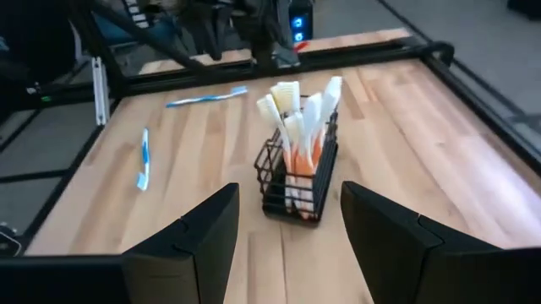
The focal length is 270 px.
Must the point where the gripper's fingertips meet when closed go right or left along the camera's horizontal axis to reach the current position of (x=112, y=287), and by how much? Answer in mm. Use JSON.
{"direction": "left", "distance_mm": 31}

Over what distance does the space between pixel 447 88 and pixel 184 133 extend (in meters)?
0.535

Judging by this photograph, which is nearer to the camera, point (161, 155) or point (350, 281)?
point (350, 281)

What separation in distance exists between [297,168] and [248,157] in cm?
19.1

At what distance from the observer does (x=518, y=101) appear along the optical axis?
1.649 meters

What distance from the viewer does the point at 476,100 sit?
1.594 ft

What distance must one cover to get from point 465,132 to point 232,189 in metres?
0.493

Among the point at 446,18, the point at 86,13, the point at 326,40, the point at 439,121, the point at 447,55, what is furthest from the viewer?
the point at 446,18

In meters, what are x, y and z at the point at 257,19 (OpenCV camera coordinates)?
(-0.023, -0.259, 0.545)

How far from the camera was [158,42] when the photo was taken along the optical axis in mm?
603

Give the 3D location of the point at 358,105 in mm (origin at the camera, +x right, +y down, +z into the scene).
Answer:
(178, -86, 540)

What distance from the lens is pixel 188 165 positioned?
1.552 ft

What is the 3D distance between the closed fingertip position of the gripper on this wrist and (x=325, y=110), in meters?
0.165

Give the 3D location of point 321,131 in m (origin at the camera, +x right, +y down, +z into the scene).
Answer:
(0.054, -0.018, 0.281)

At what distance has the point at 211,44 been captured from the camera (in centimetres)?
40.7

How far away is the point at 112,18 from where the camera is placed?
55.8 cm

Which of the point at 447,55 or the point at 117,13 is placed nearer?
the point at 117,13

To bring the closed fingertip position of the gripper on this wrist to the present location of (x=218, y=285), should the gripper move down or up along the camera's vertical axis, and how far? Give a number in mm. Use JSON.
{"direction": "down", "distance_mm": 21}

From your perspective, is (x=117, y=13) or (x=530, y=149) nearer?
(x=530, y=149)

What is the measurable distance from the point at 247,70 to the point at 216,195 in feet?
1.994

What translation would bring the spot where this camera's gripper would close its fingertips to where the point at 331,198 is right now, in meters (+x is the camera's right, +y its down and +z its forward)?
(0.079, 0.052, 0.280)

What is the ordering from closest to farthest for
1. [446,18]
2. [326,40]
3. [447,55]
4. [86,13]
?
[86,13], [447,55], [326,40], [446,18]

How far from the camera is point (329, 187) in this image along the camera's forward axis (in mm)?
397

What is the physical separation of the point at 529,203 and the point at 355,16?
10.243ft

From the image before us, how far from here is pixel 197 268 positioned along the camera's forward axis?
0.061 meters

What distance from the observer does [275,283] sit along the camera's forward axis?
0.313 m

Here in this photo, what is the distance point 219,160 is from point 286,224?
0.570 ft
